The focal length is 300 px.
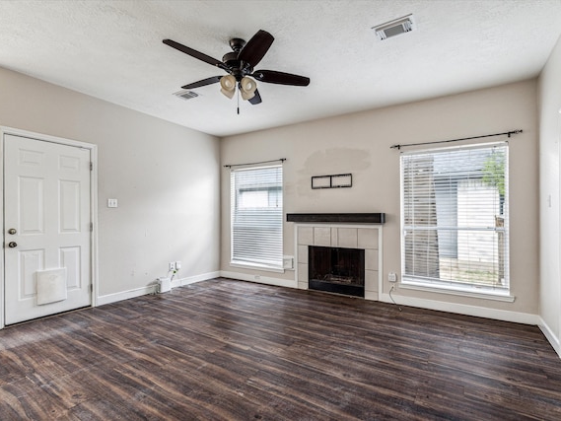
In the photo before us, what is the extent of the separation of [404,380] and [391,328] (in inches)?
41.2

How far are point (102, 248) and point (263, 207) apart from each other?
103 inches

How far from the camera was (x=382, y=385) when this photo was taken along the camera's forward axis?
7.30 ft

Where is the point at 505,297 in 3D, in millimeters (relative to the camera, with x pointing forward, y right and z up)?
(3481, 2655, -1023)

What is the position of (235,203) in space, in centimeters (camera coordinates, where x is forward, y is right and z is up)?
(613, -89, 14)

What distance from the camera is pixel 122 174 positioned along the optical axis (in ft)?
15.2

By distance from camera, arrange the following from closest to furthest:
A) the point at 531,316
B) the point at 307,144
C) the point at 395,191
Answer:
the point at 531,316
the point at 395,191
the point at 307,144

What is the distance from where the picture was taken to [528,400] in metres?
1.99

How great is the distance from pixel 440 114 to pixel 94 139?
470 centimetres

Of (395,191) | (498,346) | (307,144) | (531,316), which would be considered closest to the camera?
(498,346)

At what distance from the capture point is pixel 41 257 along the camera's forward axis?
12.5 ft

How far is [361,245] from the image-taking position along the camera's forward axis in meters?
4.51

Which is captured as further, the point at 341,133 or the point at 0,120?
the point at 341,133

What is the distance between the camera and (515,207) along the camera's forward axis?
11.4 ft

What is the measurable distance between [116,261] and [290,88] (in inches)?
136

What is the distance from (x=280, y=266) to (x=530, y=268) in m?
3.54

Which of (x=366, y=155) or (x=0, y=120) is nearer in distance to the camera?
(x=0, y=120)

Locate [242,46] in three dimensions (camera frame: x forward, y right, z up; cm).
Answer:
(282, -35, 151)

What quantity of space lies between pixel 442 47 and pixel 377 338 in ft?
9.50

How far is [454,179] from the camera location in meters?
3.87

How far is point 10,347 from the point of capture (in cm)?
302

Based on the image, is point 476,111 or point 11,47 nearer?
point 11,47

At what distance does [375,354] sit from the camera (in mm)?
2701
